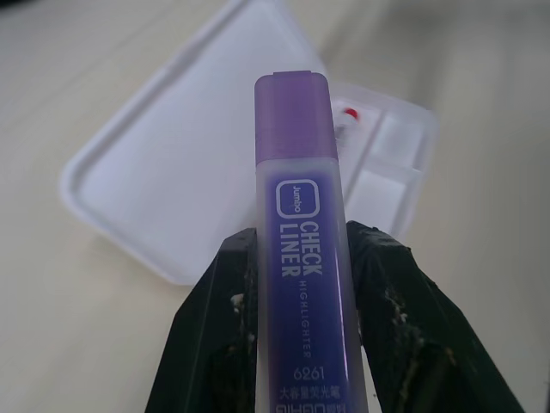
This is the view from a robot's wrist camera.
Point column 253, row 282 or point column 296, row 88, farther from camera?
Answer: point column 296, row 88
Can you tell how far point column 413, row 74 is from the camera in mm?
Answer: 284 mm
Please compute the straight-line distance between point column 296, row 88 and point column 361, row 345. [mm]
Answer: 76 mm
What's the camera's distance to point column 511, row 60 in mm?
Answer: 291 mm
